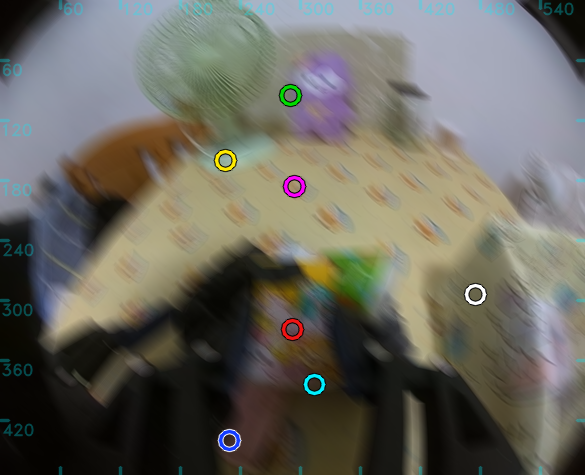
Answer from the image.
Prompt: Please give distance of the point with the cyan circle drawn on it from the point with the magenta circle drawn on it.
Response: 27.0 cm.

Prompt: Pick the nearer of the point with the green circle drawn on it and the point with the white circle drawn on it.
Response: The point with the white circle drawn on it.

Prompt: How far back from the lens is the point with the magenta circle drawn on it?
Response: 31.4 cm.

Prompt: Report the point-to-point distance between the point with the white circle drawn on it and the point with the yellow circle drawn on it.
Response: 42.2 cm.

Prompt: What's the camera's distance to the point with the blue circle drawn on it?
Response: 10.5 cm.

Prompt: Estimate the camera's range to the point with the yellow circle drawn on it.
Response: 38.9 cm.

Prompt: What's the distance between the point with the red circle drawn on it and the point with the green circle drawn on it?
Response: 57.0 cm.

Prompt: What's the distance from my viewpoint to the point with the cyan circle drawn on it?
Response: 9.4 cm.

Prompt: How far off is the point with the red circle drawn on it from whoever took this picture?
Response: 10.7 cm.

